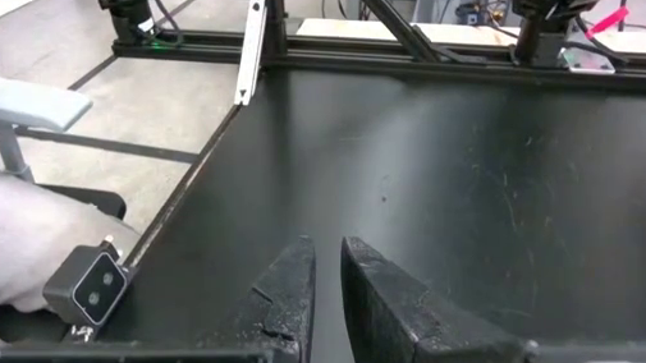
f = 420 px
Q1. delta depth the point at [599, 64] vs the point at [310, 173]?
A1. About 11.2cm.

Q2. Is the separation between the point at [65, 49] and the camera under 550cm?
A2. Yes.

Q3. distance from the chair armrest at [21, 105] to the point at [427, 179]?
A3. About 71.2cm.

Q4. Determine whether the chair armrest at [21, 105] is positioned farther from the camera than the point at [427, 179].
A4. Yes.

